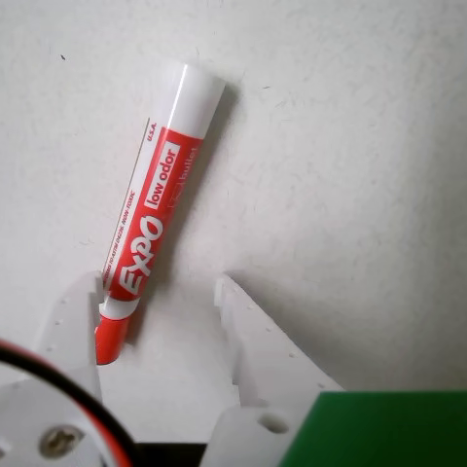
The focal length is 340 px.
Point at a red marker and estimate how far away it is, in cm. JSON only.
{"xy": [179, 122], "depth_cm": 10.0}
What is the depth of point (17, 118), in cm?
13.4
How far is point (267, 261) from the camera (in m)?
0.125
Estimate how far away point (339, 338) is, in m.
0.128
